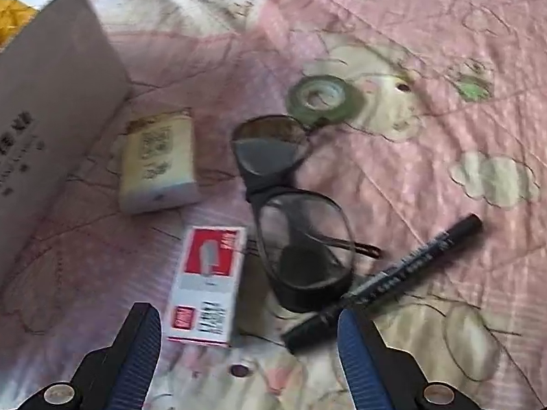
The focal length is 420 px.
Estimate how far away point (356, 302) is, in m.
0.212
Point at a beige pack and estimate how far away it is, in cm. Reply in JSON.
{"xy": [160, 164], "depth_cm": 27.4}
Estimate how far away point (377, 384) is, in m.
0.083
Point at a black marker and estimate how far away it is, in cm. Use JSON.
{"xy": [386, 281], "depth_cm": 21.6}
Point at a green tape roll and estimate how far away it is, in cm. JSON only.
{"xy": [321, 99], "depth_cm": 30.8}
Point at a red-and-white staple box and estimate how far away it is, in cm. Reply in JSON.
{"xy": [211, 284], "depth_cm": 23.0}
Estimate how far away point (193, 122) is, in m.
0.325
